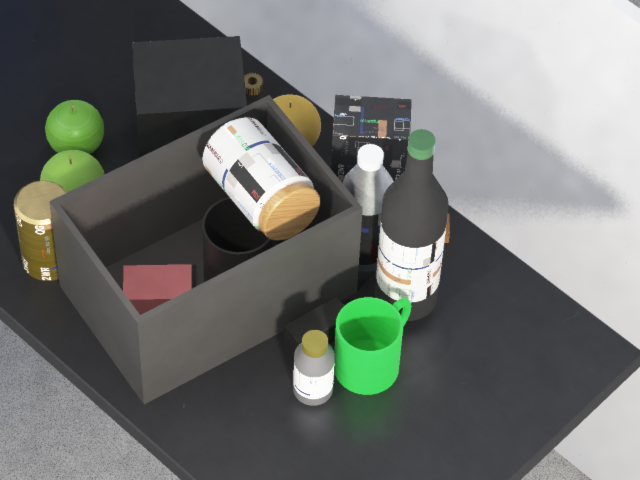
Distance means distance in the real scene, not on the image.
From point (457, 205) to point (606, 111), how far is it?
0.477 m

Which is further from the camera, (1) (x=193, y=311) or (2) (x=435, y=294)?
(2) (x=435, y=294)

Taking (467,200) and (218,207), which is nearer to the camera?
(218,207)

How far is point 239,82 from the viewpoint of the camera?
2.674 m

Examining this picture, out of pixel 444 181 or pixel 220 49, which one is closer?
pixel 220 49

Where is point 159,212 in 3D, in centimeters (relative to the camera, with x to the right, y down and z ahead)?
(-19.4, -3.3, 258.8)

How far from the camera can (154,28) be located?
2842 mm

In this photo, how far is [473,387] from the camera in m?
2.522

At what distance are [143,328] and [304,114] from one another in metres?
0.431

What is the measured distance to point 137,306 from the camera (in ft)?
8.326

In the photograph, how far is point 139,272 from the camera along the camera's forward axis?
2549mm

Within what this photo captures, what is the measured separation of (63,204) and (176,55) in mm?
325

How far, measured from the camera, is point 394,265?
2493mm

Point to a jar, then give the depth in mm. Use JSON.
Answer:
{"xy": [261, 178], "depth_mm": 2446}

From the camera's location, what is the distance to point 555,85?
292.3cm

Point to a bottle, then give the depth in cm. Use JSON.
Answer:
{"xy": [413, 231], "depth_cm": 242.9}

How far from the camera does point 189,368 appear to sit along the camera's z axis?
8.192 feet

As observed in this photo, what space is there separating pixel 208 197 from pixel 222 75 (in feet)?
0.537

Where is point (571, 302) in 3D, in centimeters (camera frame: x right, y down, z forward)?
(30.6, 7.6, 259.8)
